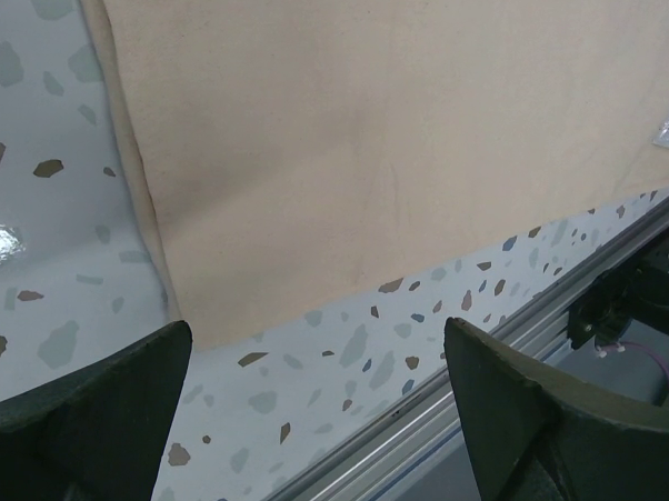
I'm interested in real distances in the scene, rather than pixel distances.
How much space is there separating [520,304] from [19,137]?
0.39m

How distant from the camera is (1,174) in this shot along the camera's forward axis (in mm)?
162

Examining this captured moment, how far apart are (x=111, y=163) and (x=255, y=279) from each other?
0.288 ft

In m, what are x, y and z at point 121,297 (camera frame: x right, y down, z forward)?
(-0.100, 0.022, 0.203)

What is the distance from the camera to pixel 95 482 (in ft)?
0.29

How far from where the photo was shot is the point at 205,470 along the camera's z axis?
0.28 metres

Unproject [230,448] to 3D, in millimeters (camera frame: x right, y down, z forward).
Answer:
(-67, 128, 279)

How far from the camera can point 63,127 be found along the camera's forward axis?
16.6cm

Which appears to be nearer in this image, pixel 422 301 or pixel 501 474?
pixel 501 474

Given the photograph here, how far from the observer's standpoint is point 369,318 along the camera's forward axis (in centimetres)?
30.0

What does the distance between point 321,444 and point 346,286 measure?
0.461 feet

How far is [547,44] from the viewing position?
0.28 m

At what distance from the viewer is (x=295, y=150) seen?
21.4 centimetres

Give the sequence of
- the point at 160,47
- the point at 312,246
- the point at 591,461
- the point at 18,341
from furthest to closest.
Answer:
the point at 312,246 > the point at 18,341 > the point at 160,47 > the point at 591,461

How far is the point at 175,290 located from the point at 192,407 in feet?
0.27

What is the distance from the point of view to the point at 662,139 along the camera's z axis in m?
0.41

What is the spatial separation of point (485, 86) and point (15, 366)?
0.29 meters

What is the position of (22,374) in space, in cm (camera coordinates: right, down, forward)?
(-13.9, 5.6, 19.4)

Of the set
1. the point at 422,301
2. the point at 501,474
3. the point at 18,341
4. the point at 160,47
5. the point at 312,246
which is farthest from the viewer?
the point at 422,301

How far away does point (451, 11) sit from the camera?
23.0 centimetres

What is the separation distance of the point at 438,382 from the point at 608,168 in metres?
0.24

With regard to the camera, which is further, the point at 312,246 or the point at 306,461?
the point at 306,461

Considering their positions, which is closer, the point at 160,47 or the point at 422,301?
the point at 160,47
